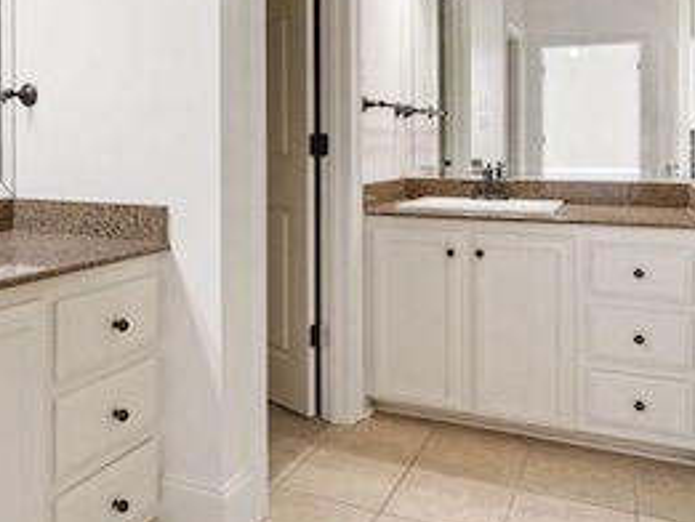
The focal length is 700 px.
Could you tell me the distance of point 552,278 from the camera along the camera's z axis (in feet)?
8.81

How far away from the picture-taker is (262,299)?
2.06 meters

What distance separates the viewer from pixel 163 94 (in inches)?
71.6

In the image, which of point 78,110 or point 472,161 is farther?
point 472,161

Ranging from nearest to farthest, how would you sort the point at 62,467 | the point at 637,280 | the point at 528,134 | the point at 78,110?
1. the point at 62,467
2. the point at 78,110
3. the point at 637,280
4. the point at 528,134

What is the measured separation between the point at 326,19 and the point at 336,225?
792 mm

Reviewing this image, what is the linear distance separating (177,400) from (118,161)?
682 mm

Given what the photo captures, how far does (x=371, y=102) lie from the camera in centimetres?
282

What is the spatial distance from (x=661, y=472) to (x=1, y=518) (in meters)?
2.10

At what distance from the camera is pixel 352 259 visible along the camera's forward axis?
2754 mm

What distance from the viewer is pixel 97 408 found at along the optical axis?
1.72 m

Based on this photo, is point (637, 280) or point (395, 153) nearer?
point (637, 280)

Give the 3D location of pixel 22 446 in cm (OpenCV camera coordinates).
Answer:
(-70, 38, 150)

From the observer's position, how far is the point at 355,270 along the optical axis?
9.10ft

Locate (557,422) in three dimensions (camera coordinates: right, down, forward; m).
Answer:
(0.73, 0.55, 2.76)

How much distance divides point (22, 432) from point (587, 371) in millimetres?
1937

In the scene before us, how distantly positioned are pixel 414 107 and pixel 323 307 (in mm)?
1041

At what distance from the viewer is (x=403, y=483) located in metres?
2.47

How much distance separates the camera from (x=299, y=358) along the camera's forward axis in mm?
2913

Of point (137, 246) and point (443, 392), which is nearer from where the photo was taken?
point (137, 246)

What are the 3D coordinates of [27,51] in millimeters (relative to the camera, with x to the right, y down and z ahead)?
(-976, -634, 1965)

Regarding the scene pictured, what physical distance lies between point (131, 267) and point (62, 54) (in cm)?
69

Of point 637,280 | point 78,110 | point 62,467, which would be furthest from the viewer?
point 637,280
